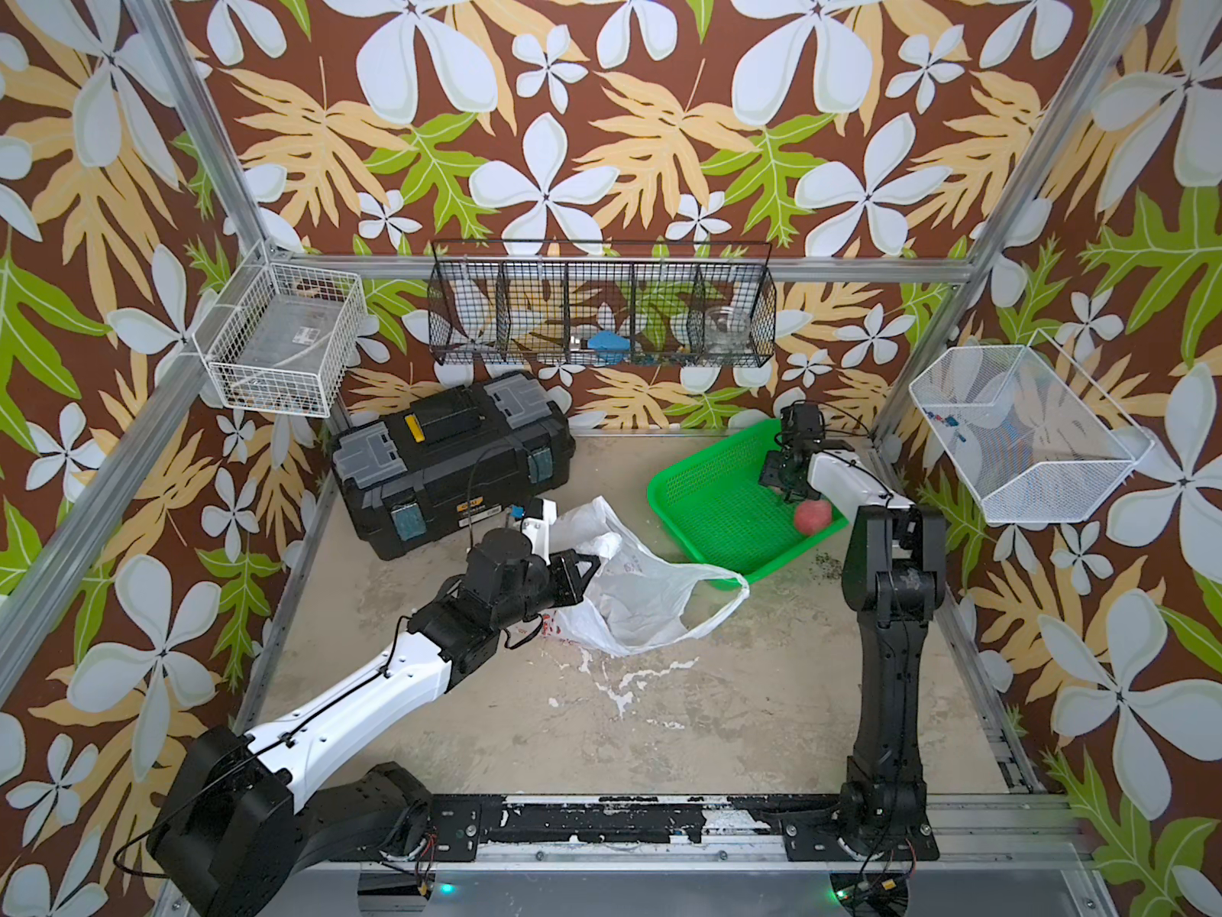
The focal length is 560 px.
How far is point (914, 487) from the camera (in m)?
1.16
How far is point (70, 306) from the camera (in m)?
0.59
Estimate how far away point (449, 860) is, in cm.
74.3
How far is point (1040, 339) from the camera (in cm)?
82.0
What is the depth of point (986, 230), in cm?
91.0
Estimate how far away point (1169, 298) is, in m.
0.64
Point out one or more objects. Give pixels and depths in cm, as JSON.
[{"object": "black wire basket", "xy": [541, 302], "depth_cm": 99.5}, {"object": "black base rail", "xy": [803, 828], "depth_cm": 75.7}, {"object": "black tool case", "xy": [408, 481], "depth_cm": 92.0}, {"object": "blue object in rear basket", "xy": [609, 346], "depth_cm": 96.1}]
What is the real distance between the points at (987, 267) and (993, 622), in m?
0.59
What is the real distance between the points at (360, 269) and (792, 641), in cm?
95.1
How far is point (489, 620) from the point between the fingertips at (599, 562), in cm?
22.0
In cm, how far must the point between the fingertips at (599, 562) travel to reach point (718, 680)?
29.7
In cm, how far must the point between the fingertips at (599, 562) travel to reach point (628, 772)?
31.1
